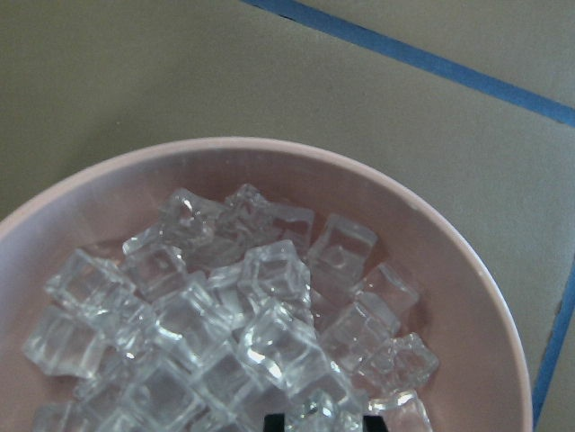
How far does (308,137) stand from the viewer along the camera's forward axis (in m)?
0.226

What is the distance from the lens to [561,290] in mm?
251

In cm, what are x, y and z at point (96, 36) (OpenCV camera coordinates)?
(-9.7, -9.0, 20.9)

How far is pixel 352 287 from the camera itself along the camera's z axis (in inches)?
6.97

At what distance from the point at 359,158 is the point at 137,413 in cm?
16.1

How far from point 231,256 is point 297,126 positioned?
0.087 metres

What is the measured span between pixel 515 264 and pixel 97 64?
0.842ft

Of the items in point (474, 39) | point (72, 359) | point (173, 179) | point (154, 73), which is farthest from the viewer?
point (474, 39)

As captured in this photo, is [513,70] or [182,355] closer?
[182,355]

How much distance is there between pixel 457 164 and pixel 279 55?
0.117 metres

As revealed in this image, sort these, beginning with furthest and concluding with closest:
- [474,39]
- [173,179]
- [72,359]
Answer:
[474,39]
[72,359]
[173,179]

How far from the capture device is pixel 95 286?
6.56 inches

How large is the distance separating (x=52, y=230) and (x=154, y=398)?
0.073m

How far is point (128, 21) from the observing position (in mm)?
211

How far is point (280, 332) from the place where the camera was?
167mm

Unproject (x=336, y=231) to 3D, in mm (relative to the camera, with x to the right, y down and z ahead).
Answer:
(20, 7, 178)

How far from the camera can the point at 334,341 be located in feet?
0.576

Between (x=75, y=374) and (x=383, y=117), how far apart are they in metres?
0.194

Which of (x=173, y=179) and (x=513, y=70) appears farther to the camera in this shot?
(x=513, y=70)

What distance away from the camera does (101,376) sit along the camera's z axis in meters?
0.172

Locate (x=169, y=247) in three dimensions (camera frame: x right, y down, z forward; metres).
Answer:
(-0.050, 0.014, 0.174)

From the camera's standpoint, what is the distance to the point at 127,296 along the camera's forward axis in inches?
6.57

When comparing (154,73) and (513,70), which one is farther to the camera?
(513,70)
